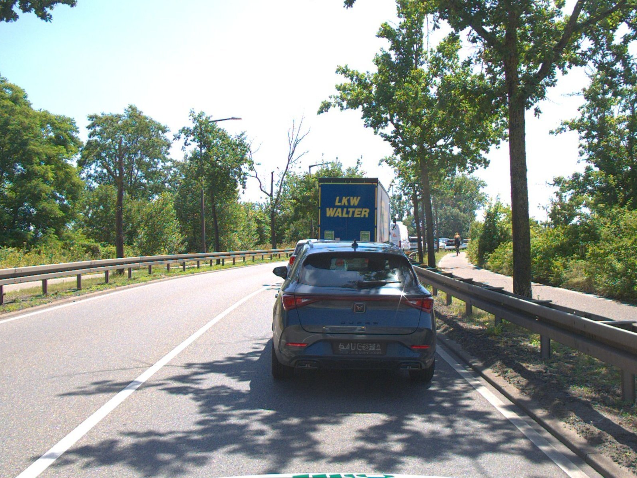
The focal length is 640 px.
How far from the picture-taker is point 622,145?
21.0m

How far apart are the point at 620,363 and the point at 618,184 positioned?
1654cm

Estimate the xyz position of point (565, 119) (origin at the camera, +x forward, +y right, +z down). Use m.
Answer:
(20.29, 7.77, -3.59)

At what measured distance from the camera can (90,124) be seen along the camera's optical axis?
60.1 meters

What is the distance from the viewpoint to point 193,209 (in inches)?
1833

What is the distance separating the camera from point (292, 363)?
5992 mm

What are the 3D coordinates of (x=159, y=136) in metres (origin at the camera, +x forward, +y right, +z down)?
(59.46, -14.73, -9.07)

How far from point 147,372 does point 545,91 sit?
7.13 meters

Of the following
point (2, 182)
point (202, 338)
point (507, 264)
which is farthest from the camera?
point (2, 182)

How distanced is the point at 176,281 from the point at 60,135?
23852 millimetres

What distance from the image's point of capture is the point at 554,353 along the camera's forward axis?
767 cm

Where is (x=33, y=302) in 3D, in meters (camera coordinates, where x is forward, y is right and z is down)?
(13.49, -6.02, 1.28)

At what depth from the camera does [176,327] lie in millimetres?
10653

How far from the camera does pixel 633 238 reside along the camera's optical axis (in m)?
14.1

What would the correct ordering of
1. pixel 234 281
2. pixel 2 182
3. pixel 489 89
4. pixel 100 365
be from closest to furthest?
1. pixel 100 365
2. pixel 489 89
3. pixel 234 281
4. pixel 2 182

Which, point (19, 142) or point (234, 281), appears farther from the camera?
point (19, 142)

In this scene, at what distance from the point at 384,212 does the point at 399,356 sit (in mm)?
27989

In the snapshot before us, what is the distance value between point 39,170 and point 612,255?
31210 mm

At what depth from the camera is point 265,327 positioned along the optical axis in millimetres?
10803

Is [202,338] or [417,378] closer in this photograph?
[417,378]

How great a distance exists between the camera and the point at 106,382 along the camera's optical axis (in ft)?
21.7

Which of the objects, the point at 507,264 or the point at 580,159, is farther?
the point at 507,264

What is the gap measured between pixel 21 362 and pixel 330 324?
4107 millimetres
